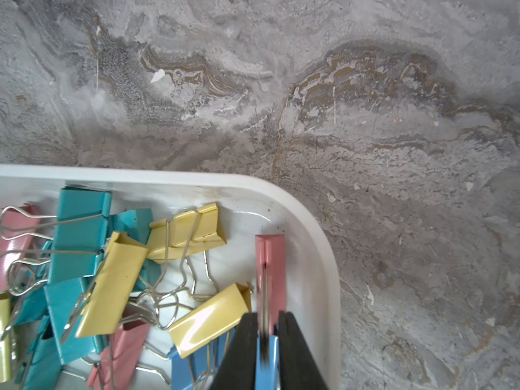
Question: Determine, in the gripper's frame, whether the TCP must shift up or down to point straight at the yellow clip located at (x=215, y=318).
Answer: down

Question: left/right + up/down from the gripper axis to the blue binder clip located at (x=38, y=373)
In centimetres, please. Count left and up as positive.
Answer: [15.5, -8.2]

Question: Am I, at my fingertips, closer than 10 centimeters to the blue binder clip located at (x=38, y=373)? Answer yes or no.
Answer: No.

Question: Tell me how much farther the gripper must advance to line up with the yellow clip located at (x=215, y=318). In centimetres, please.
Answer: 3.2

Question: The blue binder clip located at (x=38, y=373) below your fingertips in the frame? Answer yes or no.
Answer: Yes.

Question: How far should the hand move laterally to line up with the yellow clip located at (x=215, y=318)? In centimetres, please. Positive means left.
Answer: 3.4

